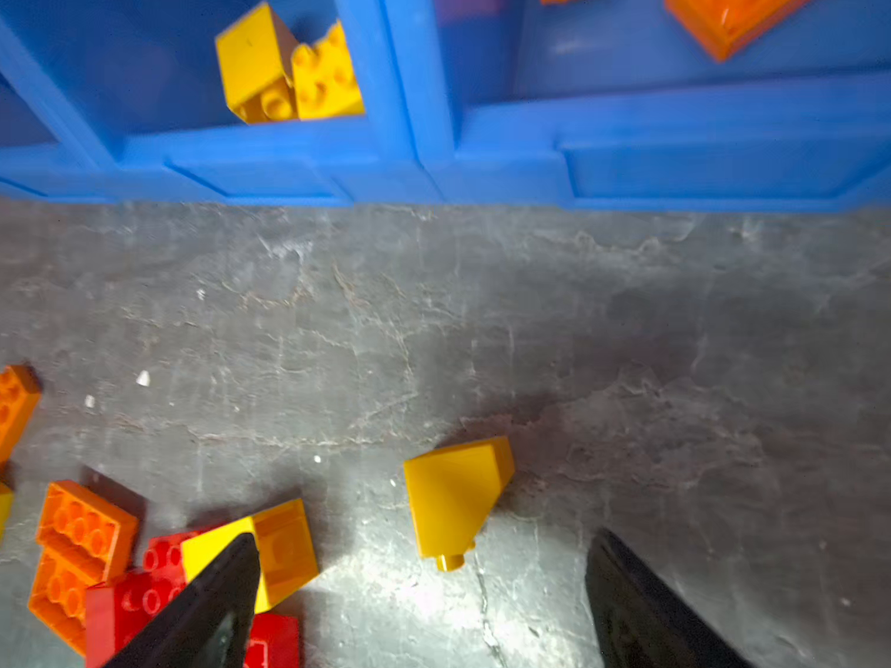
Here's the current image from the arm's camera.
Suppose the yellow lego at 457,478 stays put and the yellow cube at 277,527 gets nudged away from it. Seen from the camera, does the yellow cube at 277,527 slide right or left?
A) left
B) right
A
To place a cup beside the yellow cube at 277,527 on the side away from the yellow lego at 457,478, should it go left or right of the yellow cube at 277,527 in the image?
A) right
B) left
B
